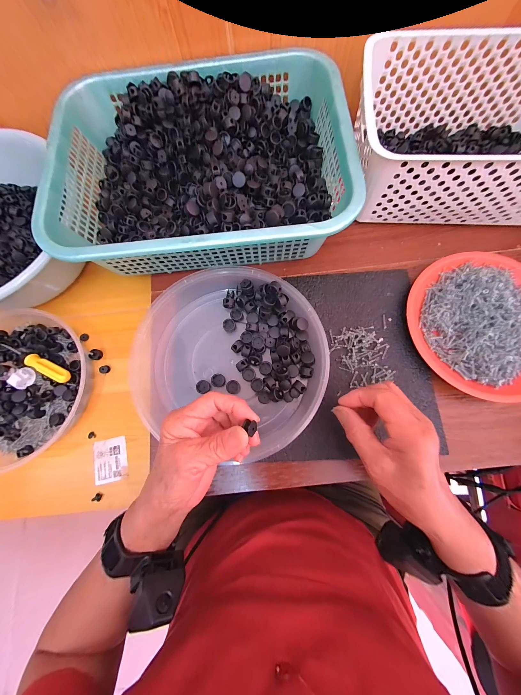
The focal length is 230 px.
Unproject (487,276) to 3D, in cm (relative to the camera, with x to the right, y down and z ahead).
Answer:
(29.9, -9.3, 29.7)

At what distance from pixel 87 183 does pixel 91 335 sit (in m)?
0.23

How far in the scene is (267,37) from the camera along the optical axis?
1.019ft

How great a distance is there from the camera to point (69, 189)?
304 millimetres

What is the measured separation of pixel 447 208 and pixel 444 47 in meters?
0.20

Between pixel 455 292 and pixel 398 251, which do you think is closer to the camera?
pixel 455 292

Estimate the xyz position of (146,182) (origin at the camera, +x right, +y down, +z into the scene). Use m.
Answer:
(-0.167, -0.242, 0.329)

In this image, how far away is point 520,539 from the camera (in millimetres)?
385

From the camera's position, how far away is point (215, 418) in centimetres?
21.7

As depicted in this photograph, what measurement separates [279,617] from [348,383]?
0.24m

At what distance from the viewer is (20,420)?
1.105 feet

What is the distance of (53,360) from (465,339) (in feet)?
1.95

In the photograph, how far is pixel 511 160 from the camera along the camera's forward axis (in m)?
0.24

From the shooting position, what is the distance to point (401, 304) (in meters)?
0.32

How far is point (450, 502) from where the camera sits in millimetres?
185

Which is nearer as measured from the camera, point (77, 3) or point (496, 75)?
point (77, 3)

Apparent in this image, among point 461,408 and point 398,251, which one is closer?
point 461,408

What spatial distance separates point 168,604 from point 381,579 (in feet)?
0.76

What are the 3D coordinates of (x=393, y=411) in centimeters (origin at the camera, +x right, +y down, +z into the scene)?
(11.2, 5.4, 18.9)

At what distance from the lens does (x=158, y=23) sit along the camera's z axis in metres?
0.29

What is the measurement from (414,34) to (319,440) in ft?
1.74
